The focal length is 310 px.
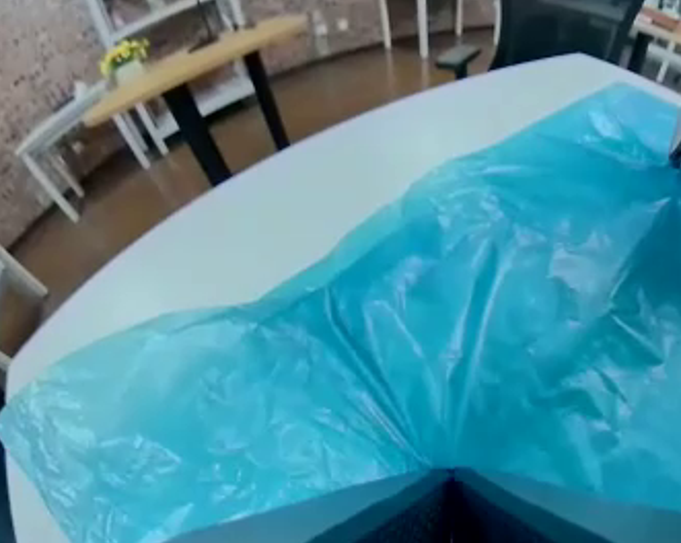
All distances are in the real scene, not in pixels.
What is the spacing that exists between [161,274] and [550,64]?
50.3 centimetres

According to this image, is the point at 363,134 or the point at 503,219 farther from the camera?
the point at 363,134

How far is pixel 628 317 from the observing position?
0.348 feet

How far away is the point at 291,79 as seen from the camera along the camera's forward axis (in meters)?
3.065

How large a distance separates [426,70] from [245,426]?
3.166 meters

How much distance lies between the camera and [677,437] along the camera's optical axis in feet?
0.231

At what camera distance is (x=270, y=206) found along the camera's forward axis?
0.230m

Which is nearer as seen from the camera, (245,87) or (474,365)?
(474,365)

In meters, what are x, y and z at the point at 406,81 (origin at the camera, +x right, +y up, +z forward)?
(0.462, 1.628, 2.443)

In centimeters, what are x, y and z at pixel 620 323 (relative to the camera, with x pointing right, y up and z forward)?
(13.1, -2.3, 10.6)

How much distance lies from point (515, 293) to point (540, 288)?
1.3 centimetres

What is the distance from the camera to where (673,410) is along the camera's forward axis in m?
0.077

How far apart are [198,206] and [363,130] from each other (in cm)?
14.9

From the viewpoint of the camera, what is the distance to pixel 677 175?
14.5cm

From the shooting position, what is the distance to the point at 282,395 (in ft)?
0.466

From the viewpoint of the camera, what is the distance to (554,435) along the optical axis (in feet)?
0.315

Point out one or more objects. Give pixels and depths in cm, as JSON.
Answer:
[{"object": "creased ridge", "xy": [620, 266], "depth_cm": 11.9}]

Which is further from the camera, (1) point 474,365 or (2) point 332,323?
(2) point 332,323
